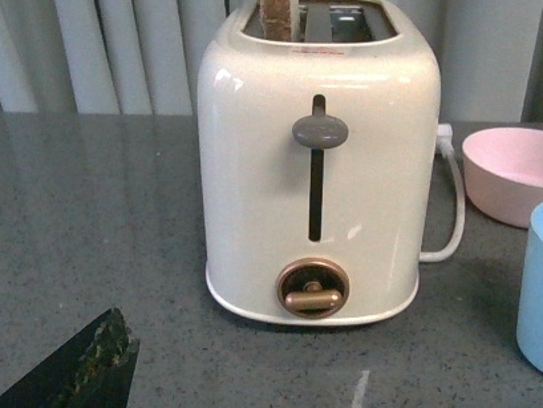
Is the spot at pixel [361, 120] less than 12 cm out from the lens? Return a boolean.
False
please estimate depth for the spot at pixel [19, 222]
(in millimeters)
441 mm.
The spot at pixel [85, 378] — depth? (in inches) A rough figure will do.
3 in.
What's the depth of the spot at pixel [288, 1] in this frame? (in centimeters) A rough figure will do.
31 cm.
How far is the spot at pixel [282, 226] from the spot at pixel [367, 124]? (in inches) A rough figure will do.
3 in.
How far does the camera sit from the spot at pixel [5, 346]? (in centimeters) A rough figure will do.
32 cm.
